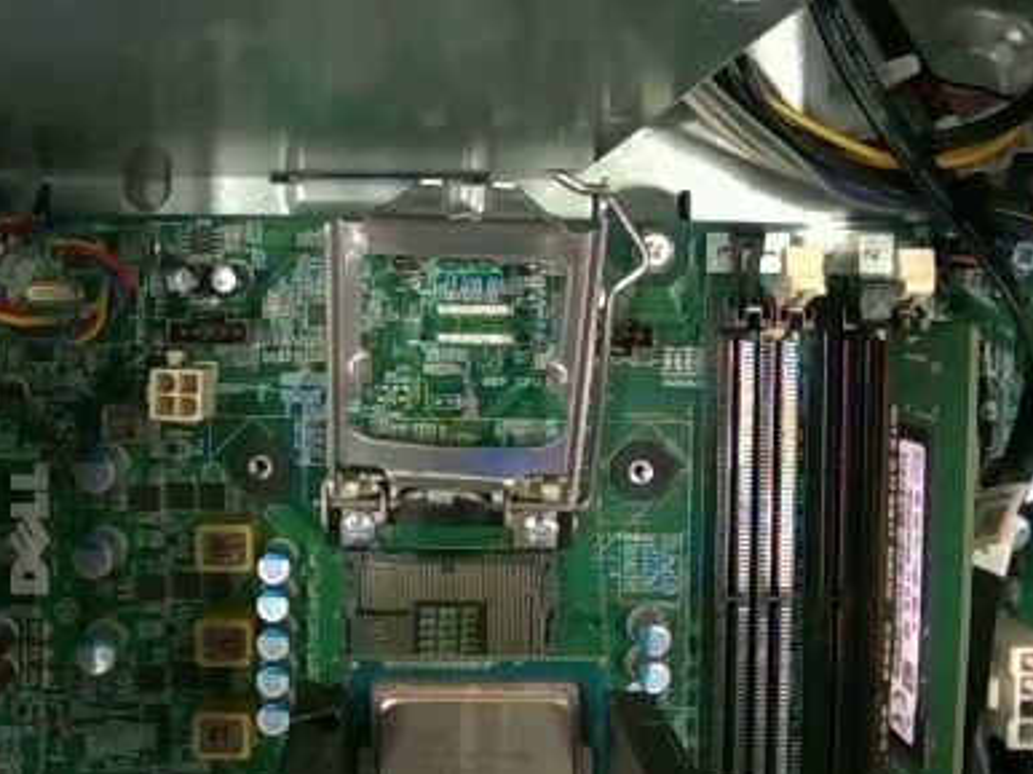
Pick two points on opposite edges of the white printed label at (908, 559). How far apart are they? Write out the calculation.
True size ≈ 5.4 cm
Edges: (903, 740), (912, 440)
Size in pixels = √((912 - 903)² + (740 - 440)²) = 300 px
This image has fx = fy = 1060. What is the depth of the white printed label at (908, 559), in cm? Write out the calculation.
Distance = focal length × true size / size in pixels = 1060 × 5.4 / 300 = 19.1 cm
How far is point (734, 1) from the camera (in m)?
0.080
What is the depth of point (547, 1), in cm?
8.2
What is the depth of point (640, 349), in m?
0.208
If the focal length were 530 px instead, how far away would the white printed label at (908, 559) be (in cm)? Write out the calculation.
Distance = focal length × true size / size in pixels = 530 × 5.4 / 300 = 9.5 cm
